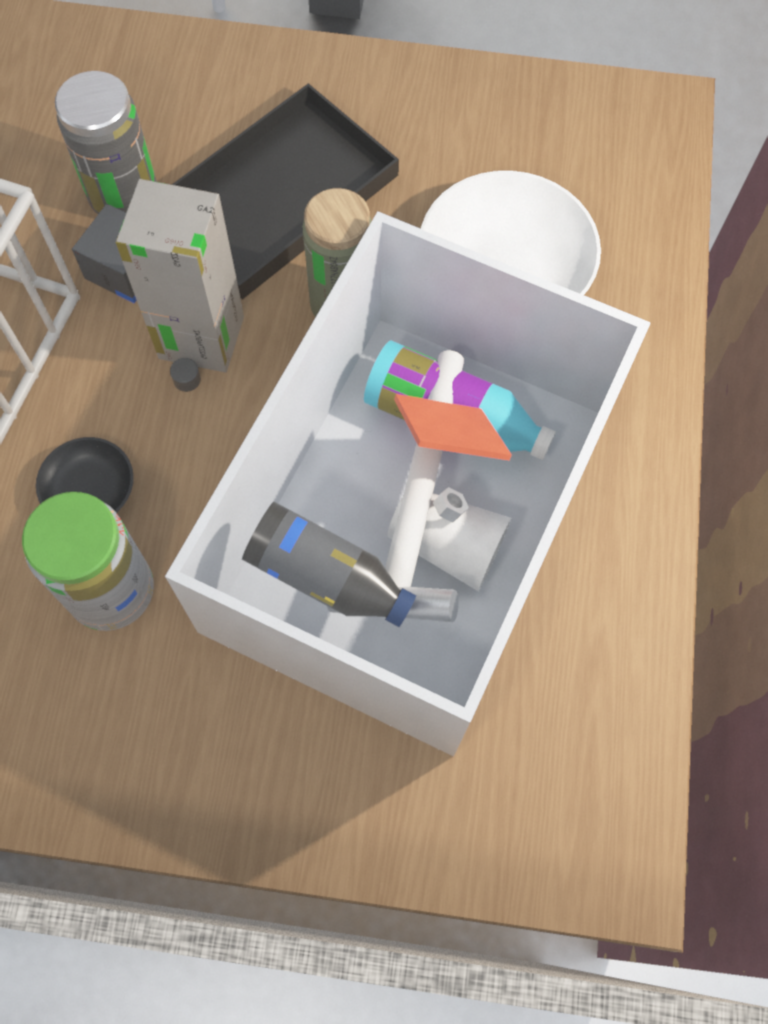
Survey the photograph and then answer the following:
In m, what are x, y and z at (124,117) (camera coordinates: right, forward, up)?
(-0.250, 1.041, 0.380)

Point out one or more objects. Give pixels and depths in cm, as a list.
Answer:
- jar [88, 560]: 86.5 cm
- tile [451, 427]: 95.1 cm

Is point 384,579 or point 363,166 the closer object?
point 384,579

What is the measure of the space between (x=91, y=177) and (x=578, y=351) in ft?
1.706

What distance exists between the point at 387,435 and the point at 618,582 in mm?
265

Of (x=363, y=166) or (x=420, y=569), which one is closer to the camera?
(x=420, y=569)

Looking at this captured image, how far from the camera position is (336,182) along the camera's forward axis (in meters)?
1.181

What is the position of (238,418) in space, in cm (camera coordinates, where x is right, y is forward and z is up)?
(-14.5, 108.0, 9.3)

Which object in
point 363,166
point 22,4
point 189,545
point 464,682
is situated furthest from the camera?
point 22,4

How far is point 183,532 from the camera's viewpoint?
103.6cm

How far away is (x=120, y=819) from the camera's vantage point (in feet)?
3.083

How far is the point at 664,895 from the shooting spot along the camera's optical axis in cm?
92.2

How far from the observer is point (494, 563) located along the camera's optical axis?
102.5 cm

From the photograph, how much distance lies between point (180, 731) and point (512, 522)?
1.198ft

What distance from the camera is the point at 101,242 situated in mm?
1088

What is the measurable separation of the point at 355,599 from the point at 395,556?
0.269 ft

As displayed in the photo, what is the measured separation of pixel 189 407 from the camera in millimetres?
1084

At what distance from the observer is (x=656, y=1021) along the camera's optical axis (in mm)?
665
